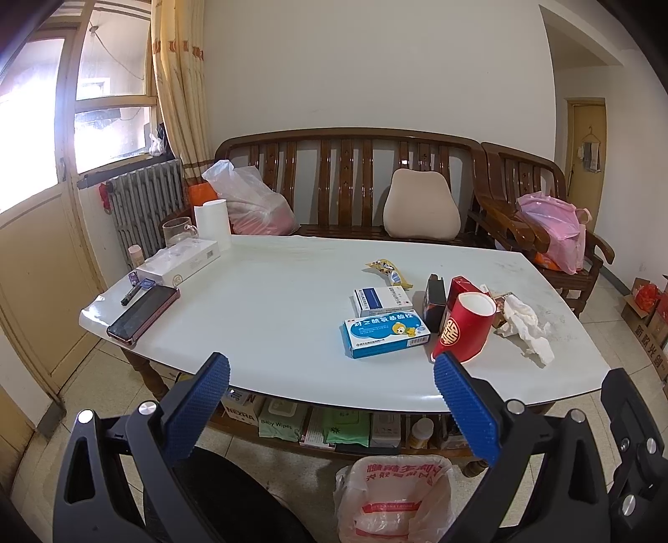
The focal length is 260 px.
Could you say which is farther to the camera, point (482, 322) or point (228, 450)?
point (228, 450)

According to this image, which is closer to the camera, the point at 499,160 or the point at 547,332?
the point at 547,332

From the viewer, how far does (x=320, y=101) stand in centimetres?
128.1

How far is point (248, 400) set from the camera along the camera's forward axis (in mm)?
524

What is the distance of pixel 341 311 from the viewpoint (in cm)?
40.9

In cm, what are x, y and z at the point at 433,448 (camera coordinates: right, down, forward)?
(24.5, 40.0, 48.6)

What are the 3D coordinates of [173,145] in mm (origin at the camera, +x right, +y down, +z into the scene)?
(-916, -793, 1126)

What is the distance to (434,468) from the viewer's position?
1.386 ft

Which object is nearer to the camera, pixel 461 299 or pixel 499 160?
pixel 461 299

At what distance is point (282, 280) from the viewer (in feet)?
1.636

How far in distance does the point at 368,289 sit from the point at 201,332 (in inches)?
11.13

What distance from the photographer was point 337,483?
0.413m

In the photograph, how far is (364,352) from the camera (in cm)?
31.9

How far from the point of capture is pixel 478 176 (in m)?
1.195

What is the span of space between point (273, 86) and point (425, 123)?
0.976m

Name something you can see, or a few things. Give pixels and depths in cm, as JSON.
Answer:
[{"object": "worktop", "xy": [267, 317], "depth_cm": 39.8}]

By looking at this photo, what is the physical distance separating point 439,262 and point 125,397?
1.255 m

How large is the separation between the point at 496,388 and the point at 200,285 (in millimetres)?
548
